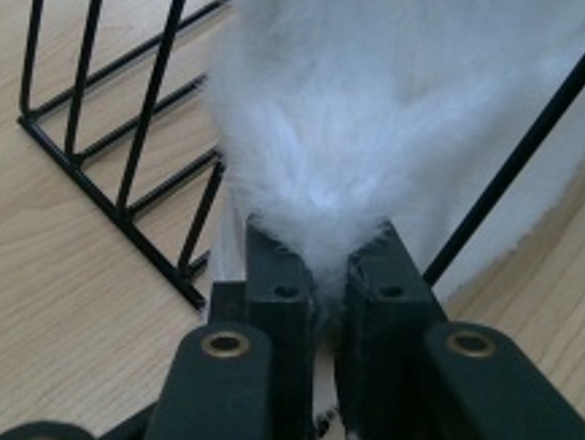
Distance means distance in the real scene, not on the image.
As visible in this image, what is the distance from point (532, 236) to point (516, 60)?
0.408ft

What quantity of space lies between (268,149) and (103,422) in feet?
0.375

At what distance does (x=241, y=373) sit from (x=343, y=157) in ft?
0.132

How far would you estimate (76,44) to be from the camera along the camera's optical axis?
24.6 centimetres

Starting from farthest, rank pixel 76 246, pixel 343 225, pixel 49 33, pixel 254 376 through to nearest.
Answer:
pixel 49 33 → pixel 76 246 → pixel 343 225 → pixel 254 376

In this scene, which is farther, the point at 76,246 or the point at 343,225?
the point at 76,246

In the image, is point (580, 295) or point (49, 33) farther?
point (49, 33)

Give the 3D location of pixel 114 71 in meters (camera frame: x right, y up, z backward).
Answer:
(-0.074, 0.061, -0.237)

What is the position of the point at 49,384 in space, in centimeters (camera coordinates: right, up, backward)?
(-7.3, -4.9, -17.0)

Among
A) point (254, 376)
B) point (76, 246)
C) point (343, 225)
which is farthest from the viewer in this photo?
point (76, 246)

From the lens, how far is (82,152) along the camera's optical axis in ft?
0.692

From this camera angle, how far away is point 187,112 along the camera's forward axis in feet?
0.753

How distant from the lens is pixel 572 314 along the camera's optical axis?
195 mm

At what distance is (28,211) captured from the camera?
0.658 ft

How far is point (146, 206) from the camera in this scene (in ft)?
0.671

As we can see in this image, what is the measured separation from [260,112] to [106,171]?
0.444 feet

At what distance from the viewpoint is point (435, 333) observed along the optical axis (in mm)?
70

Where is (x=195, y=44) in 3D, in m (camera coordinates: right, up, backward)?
(-0.042, 0.075, -0.249)

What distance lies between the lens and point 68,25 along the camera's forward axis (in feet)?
0.827

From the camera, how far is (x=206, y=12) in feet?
0.845

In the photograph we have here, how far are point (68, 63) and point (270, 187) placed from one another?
18.6 centimetres

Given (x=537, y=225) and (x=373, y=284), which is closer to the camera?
(x=373, y=284)
